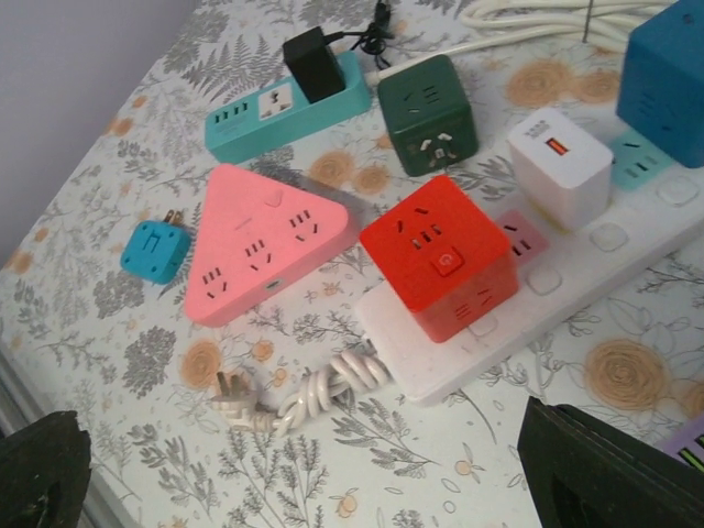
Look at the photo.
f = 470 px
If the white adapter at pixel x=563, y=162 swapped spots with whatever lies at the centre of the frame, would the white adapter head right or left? left
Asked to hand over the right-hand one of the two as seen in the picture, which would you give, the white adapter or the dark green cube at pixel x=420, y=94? the white adapter
